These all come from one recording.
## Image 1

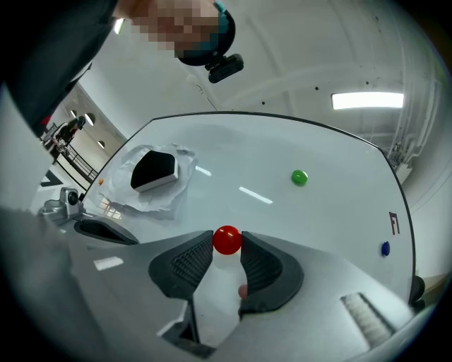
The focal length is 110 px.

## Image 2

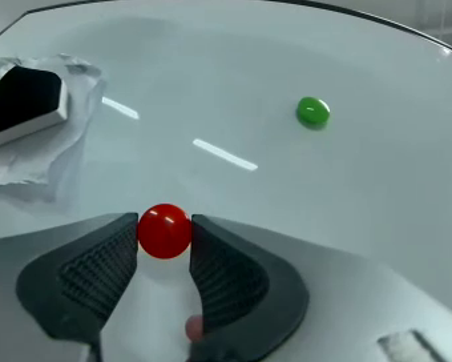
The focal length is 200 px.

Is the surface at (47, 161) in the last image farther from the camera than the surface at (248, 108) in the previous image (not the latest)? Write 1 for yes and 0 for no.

0

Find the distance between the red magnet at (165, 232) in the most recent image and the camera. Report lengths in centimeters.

11.2

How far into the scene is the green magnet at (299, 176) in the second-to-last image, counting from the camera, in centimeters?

17.4

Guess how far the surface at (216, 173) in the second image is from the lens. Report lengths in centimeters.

15.6

